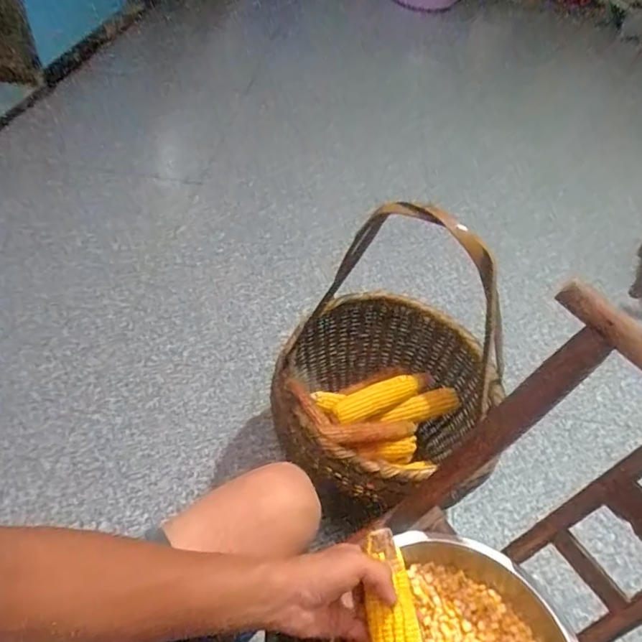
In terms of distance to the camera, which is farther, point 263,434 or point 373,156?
point 373,156

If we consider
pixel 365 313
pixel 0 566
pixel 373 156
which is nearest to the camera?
pixel 0 566

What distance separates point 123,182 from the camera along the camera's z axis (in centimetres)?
177.5

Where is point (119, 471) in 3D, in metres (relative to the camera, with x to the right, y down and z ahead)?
(-0.404, 0.302, 1.032)

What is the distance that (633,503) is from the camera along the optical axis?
49.3cm

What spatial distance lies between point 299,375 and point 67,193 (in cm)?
110.7

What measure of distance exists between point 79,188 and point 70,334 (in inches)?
26.27

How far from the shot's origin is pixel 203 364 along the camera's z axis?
123.6 centimetres

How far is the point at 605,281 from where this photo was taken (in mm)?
1509

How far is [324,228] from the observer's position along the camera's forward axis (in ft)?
5.458

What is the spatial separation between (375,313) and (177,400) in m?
0.499

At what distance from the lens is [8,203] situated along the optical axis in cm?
158.5

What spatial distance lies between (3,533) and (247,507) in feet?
0.675

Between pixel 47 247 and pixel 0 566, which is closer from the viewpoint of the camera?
pixel 0 566

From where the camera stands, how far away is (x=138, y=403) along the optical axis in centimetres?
115.6

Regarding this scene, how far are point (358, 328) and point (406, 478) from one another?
0.371 m

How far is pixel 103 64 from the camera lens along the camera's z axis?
203.5 centimetres

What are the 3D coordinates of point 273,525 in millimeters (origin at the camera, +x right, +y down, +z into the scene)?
(-46, 199, 500)

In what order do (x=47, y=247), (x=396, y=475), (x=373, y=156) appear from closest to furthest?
(x=396, y=475) < (x=47, y=247) < (x=373, y=156)

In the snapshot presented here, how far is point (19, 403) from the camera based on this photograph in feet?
3.666

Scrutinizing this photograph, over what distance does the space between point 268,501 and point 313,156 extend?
1629 millimetres

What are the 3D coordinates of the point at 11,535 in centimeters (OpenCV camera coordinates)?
(-22.4, 15.5, 37.3)

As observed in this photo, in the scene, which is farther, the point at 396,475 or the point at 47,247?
the point at 47,247
